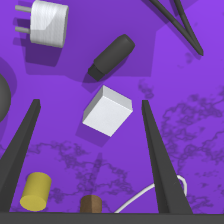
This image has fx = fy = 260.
How far are the gripper fingertips from the cylinder @ x=36, y=191? [cm] The distance from the fingertips to the cylinder @ x=36, y=191 is 18.7 centimetres.
